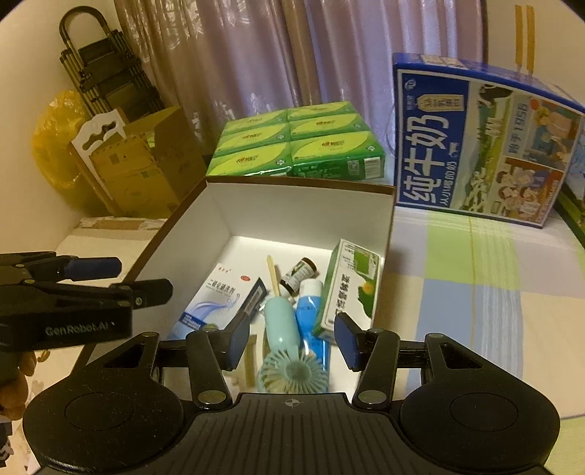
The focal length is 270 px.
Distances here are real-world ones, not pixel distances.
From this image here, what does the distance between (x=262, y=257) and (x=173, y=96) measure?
61.89 inches

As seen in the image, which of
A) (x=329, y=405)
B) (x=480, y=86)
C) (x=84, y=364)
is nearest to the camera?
(x=329, y=405)

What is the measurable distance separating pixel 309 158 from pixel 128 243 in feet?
2.940

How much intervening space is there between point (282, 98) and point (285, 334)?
134.4 centimetres

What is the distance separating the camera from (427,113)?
27.5 centimetres

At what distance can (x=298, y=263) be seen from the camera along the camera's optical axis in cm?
33.9

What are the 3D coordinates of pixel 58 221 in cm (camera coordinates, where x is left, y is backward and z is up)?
(127.5, -108.0, 17.3)

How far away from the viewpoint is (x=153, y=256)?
0.282 m

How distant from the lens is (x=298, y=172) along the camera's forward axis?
364mm

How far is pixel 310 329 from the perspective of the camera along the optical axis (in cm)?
28.5

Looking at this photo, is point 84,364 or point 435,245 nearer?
point 84,364

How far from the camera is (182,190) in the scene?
1013mm

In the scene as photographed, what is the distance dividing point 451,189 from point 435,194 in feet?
0.089

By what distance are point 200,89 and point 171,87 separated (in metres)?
0.236

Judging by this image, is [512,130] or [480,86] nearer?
[480,86]

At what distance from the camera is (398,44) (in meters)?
0.860

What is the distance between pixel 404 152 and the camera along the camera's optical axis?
0.331 meters

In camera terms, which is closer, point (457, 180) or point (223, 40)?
point (457, 180)

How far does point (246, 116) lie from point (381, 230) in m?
1.342

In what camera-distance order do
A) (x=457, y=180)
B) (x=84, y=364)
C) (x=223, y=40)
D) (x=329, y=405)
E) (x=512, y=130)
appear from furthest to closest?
(x=223, y=40), (x=457, y=180), (x=512, y=130), (x=84, y=364), (x=329, y=405)

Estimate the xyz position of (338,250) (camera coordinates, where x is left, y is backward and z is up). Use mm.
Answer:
(-52, -307, 2)

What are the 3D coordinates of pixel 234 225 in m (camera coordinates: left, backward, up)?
(0.087, -0.406, 0.042)

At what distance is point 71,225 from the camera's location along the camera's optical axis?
1163 mm
